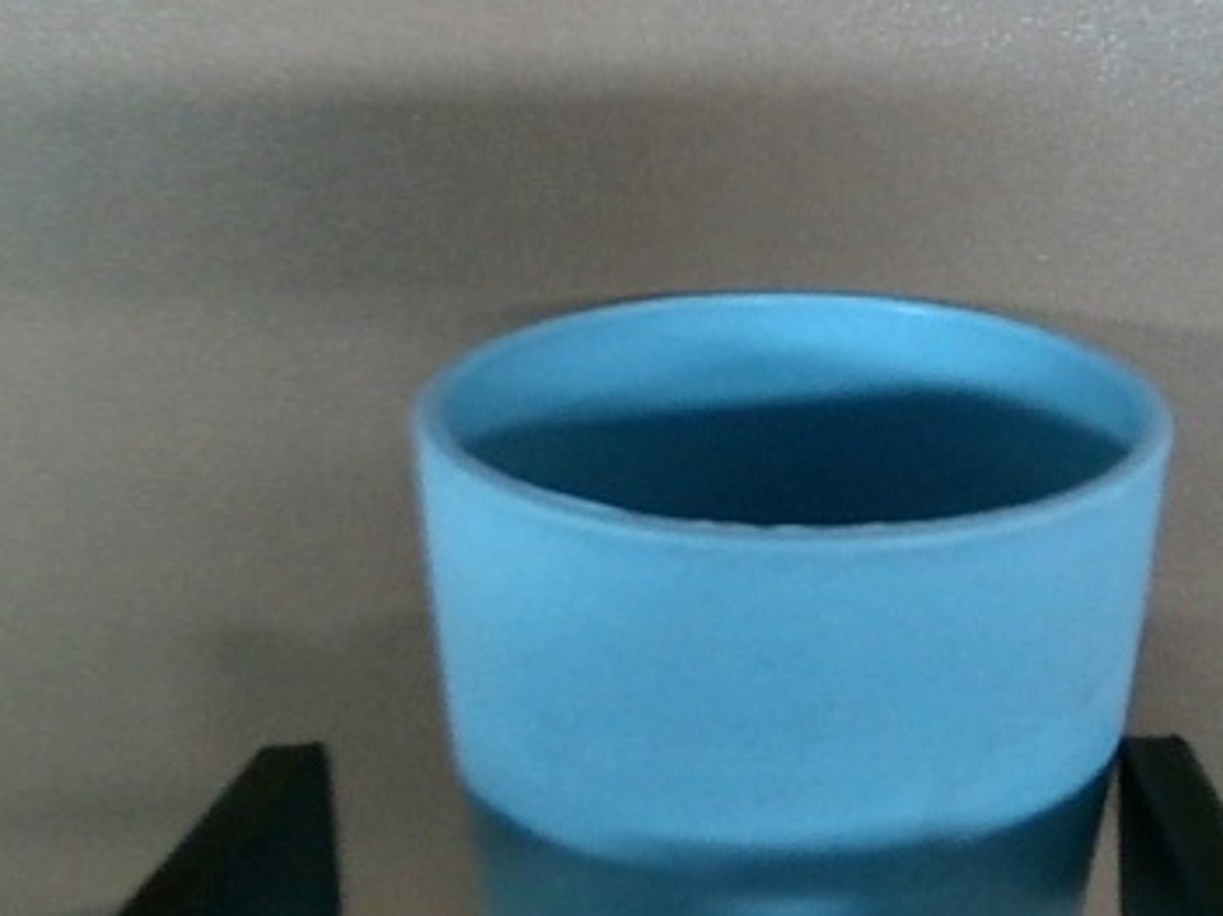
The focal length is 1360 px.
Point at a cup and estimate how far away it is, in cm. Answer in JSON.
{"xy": [794, 617], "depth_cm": 11.7}
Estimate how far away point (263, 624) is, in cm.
19.1
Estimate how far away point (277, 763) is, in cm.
14.5
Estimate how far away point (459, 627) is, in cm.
13.3
